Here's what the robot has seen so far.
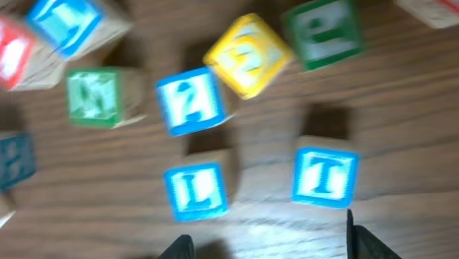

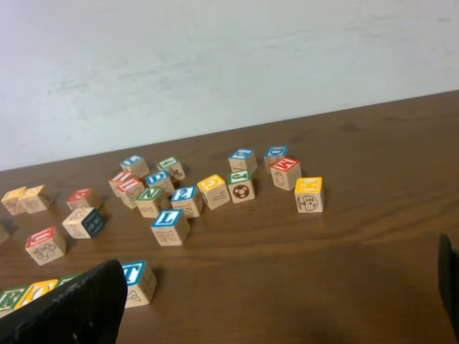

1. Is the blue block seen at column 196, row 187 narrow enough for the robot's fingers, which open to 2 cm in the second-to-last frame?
No
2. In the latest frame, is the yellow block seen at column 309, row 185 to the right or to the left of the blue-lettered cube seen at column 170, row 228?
Right
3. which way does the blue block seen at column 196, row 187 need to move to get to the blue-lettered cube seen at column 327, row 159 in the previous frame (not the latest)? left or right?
Right
